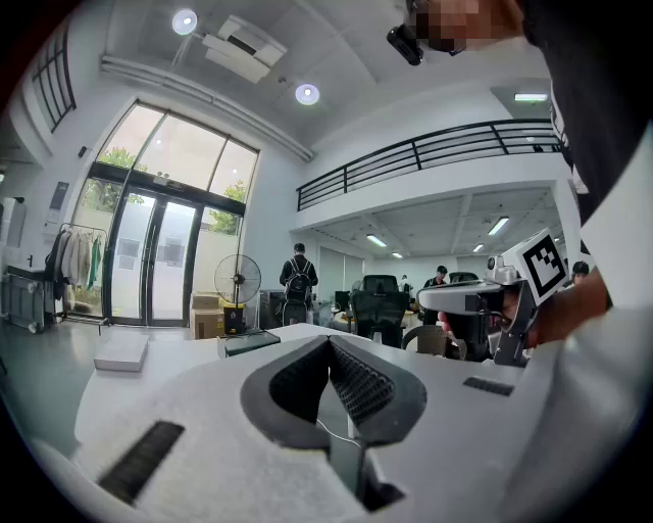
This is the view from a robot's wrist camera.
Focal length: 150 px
- What's the depth of pixel (216, 269) in this frame?
- 248 centimetres
- Give the pixel coordinates of any box. If something is missing from the image, reply "N/A".
- (250, 341)
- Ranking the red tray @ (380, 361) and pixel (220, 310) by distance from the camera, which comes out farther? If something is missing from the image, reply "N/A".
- N/A
- What distance is there between pixel (377, 295) and pixel (352, 126)?
- 475 centimetres
